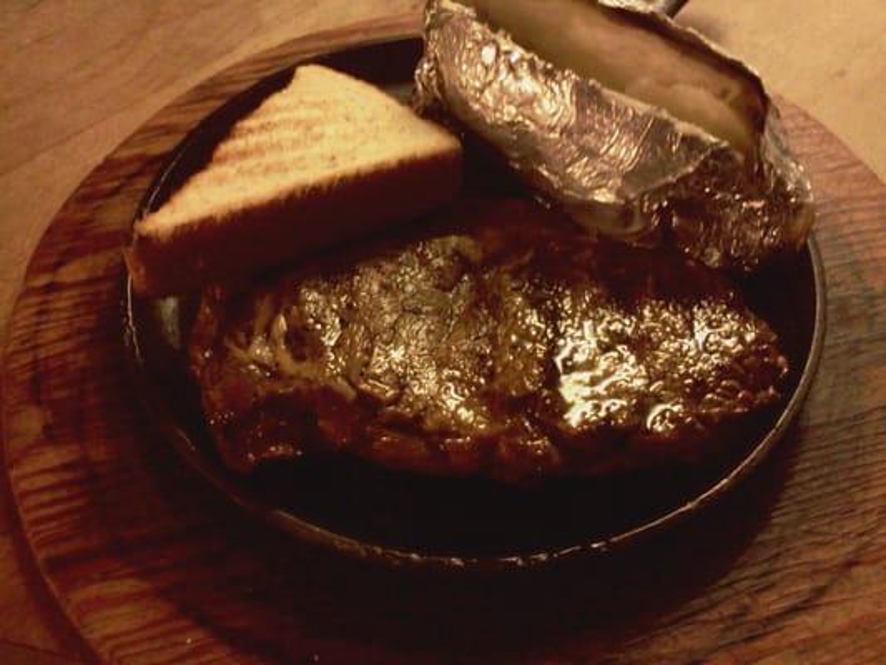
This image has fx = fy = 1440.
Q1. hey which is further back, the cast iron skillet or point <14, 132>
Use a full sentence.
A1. Of the two, the cast iron skillet and point <14, 132>, the farther is point <14, 132>.

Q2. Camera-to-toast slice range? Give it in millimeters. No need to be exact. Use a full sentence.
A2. Relative to the camera, the toast slice sits at a depth of 513 millimetres.

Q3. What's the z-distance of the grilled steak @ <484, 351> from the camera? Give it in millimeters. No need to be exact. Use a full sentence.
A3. The grilled steak @ <484, 351> sits 475 millimetres from the camera.

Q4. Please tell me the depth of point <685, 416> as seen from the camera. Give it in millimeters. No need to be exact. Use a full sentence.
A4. From the viewpoint of this photo, point <685, 416> is 462 millimetres away.

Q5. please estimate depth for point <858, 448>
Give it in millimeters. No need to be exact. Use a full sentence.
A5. The range from the camera to point <858, 448> is 511 millimetres.

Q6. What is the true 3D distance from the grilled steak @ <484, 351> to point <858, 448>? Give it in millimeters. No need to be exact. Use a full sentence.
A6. Measured point to point, the grilled steak @ <484, 351> and point <858, 448> are 143 millimetres apart.

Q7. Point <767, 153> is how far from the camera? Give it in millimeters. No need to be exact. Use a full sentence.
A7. In camera coordinates, point <767, 153> has a depth of 495 millimetres.

